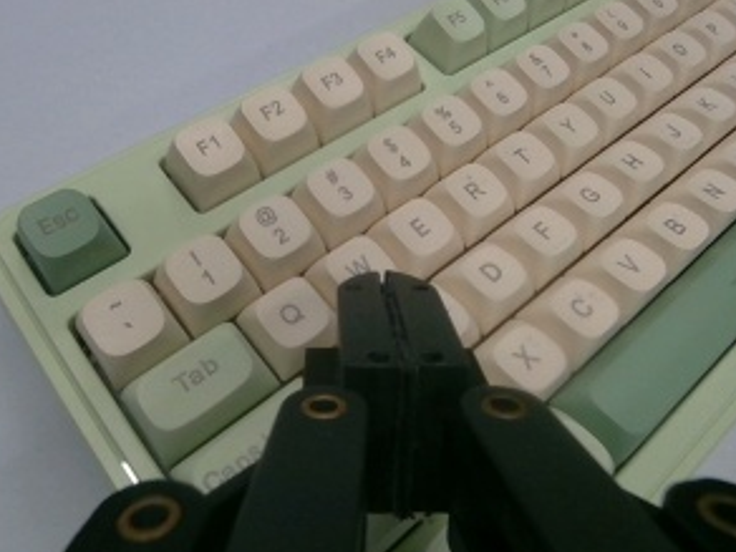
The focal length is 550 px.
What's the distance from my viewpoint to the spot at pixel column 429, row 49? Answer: It's about 167 millimeters away.
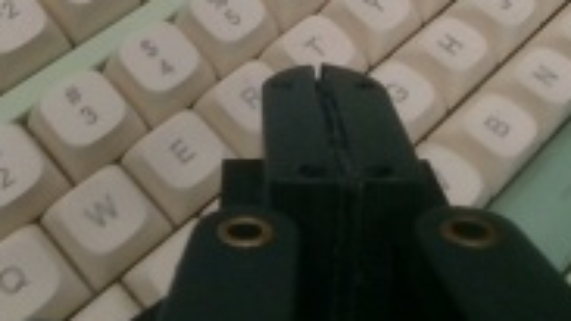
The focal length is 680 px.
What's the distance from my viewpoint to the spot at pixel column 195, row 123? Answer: It's about 135 millimeters away.
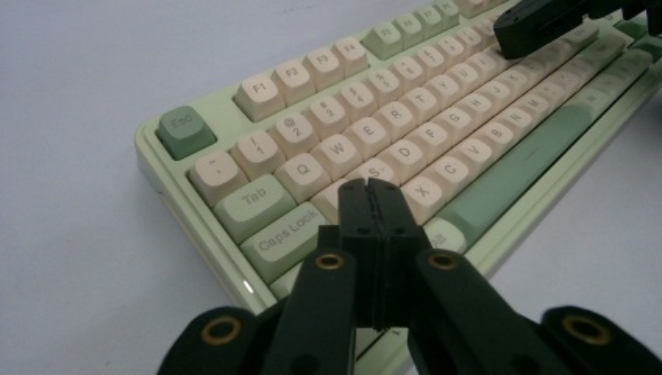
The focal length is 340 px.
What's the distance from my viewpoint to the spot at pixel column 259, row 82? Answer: It's about 158 millimeters away.
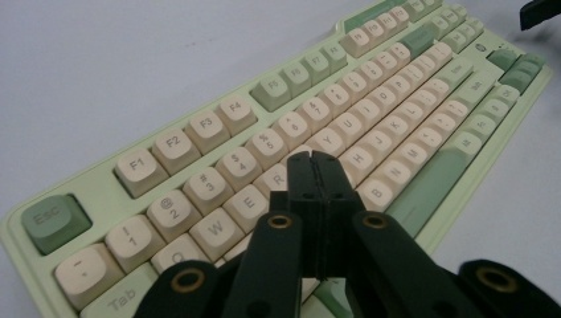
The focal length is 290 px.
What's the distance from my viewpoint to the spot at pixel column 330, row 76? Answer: It's about 194 millimeters away.
